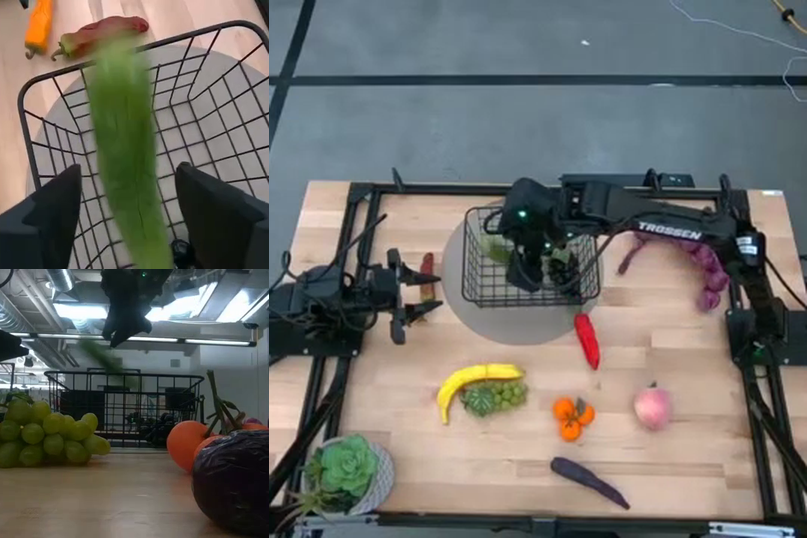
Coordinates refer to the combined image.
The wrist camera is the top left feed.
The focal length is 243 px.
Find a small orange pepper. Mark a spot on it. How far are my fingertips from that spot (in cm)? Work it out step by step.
Where the fingertips would meet: at (132, 176), depth: about 10.9 cm
Small orange pepper: at (40, 27), depth: about 32.4 cm
Ahead = object depth - fingertip depth = 32.4 - 10.9 = 21.5 cm
Right of the fingertips: about -10.2 cm
Down from the fingertips: about -16.3 cm
Total distance = sqrt(ahead^2 + right^2 + down^2) = sqrt(21.5^2 + (-10.2)^2 + (-16.3)^2) = 28.8 cm
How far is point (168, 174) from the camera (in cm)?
30.1
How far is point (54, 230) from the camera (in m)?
0.067
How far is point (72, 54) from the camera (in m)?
0.324
